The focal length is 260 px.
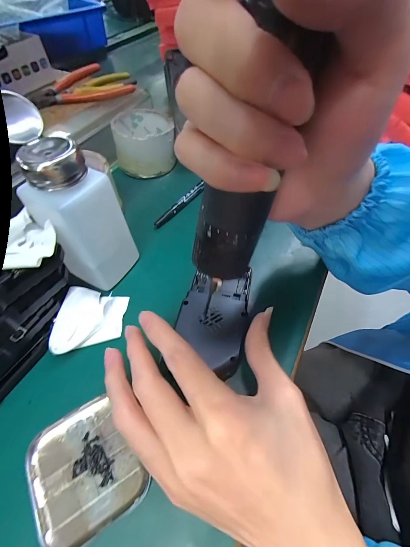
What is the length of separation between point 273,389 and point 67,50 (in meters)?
0.866

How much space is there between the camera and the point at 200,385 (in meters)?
0.137

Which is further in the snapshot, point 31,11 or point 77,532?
point 31,11

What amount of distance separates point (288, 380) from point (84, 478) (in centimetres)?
14.9

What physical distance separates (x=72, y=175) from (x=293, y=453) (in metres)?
0.216

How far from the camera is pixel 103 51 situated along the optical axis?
68.2 cm

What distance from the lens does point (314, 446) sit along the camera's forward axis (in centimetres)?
14.2

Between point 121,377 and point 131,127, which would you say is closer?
point 121,377

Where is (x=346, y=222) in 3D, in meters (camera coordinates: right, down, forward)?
(0.090, -0.032, 0.165)

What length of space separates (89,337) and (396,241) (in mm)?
249

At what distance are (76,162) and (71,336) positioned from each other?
13.9 centimetres

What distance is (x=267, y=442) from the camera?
12.8 cm

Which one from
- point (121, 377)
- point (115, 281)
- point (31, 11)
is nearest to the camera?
point (121, 377)

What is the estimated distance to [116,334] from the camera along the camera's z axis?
228mm

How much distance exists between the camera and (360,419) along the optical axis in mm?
310

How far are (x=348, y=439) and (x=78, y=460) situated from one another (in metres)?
0.293

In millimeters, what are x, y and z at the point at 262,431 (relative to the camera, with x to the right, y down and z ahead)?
(29, 79, 130)

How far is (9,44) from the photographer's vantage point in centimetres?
35.9

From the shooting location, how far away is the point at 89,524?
15.5 centimetres

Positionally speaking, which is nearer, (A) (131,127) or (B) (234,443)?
(B) (234,443)

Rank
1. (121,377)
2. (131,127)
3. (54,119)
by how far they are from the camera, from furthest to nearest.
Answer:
(131,127)
(54,119)
(121,377)

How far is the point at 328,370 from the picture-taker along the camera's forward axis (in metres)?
0.395

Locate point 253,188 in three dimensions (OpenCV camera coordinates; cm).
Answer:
(2.0, -3.4, 10.4)
